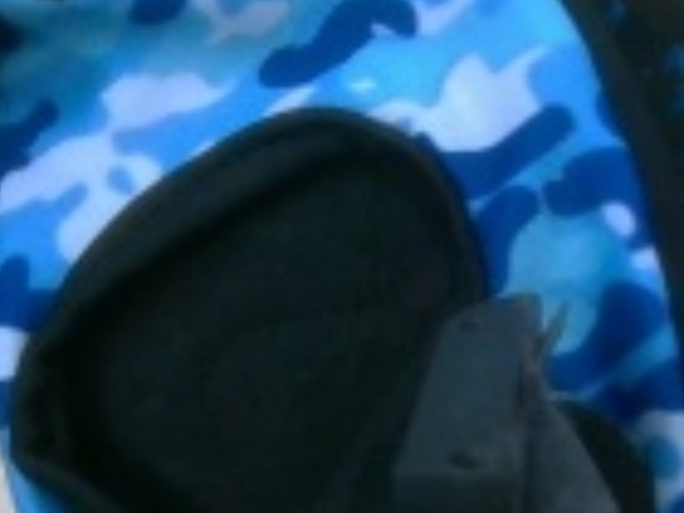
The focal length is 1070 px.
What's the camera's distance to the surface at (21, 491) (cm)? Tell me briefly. I'd estimate 11.4 cm.
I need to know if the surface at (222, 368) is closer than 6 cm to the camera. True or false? false
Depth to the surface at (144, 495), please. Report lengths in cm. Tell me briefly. About 10.5 cm.
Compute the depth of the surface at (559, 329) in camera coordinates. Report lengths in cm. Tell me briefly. 10.0 cm from the camera.
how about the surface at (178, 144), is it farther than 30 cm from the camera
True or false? false
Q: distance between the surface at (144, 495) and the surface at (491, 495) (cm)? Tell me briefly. Estimated: 4.8 cm.
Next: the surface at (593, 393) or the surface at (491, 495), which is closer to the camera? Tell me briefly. The surface at (491, 495), I think.
